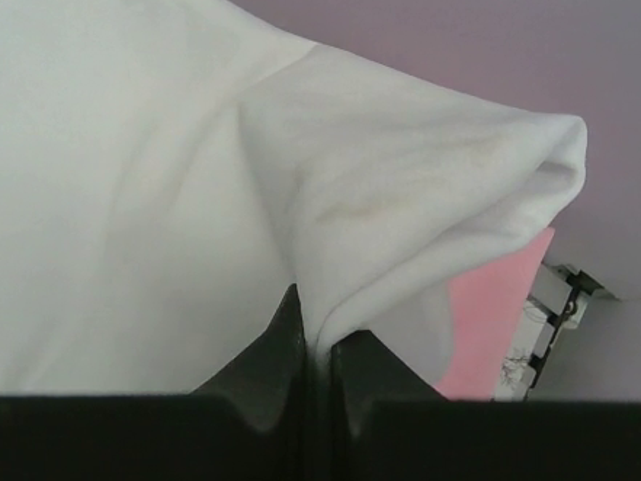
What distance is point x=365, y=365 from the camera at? I'd estimate 9.2 centimeters.
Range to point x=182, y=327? The camera is 20.0 centimeters from point x=182, y=327.
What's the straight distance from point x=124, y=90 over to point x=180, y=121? It comes to 2.8 centimeters.
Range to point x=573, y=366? Its depth is about 34.3 centimeters.
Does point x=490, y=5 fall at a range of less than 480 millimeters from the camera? yes
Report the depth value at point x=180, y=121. Depth: 21.3 centimeters.
